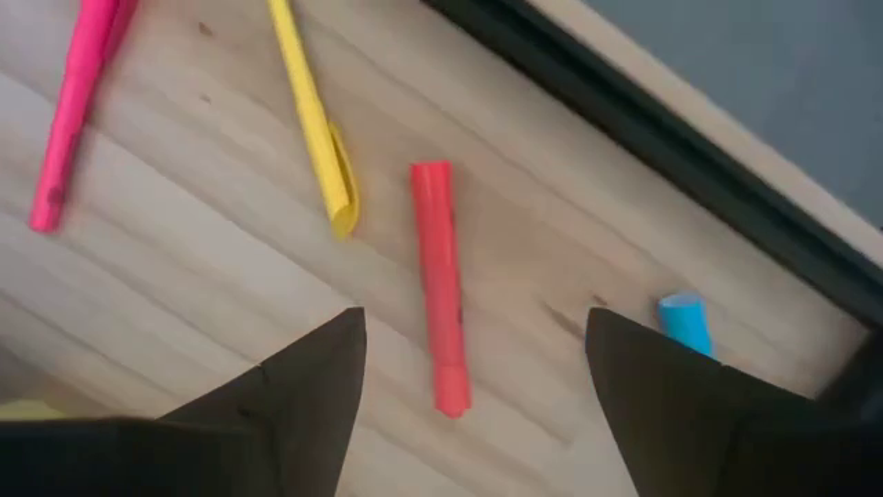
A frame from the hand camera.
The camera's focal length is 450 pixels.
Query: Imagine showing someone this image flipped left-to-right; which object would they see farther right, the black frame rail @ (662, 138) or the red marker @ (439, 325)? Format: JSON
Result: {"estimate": "the red marker"}
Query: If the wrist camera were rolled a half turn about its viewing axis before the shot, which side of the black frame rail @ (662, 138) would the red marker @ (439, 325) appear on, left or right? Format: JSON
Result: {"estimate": "right"}
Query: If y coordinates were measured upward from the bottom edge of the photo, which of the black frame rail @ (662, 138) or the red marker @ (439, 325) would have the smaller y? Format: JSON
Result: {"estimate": "the red marker"}
